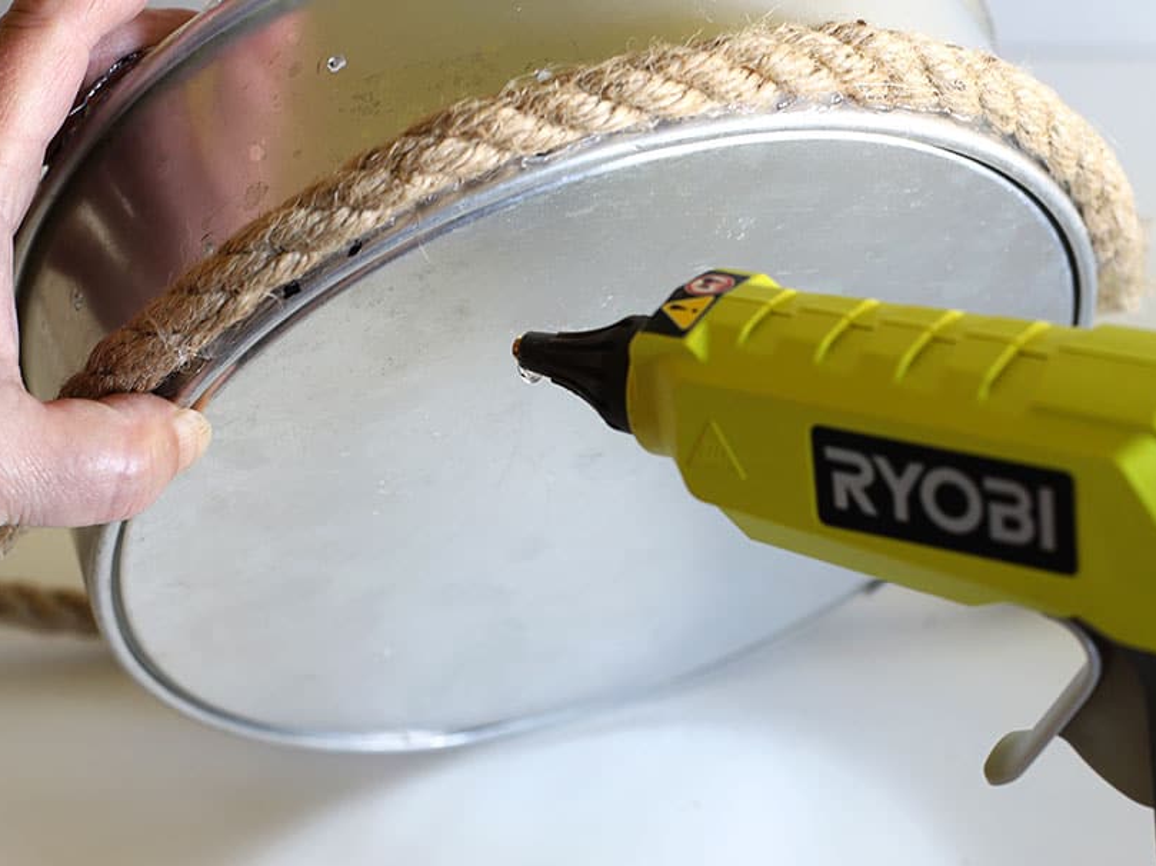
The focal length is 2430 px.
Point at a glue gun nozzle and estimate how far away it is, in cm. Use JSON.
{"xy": [585, 366], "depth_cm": 50.3}
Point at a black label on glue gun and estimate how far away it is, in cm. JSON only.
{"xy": [945, 499], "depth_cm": 45.9}
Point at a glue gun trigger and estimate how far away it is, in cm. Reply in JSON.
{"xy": [1089, 723], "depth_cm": 49.9}
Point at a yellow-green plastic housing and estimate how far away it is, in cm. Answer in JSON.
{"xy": [1142, 495], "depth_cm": 43.3}
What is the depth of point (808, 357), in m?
0.470
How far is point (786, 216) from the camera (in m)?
0.581
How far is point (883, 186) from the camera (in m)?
0.581
